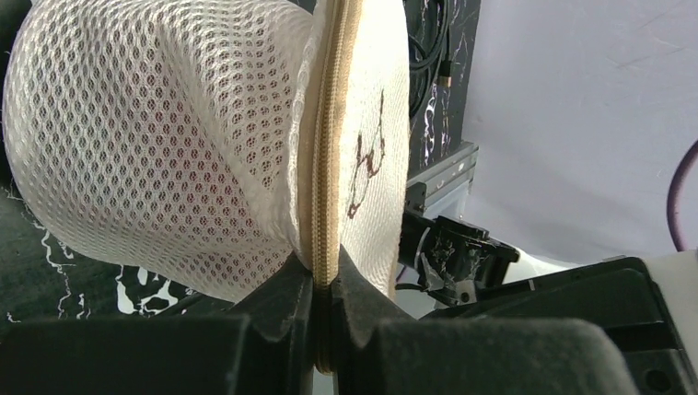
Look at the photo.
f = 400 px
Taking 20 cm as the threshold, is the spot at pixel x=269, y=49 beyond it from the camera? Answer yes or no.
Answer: No
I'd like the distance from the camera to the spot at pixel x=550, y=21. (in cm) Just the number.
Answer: 55.9
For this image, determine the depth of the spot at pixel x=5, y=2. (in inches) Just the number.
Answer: 6.3
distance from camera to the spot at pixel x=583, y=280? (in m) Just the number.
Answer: 0.178
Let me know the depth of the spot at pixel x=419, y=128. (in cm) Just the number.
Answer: 50.5
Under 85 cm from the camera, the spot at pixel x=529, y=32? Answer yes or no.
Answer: Yes
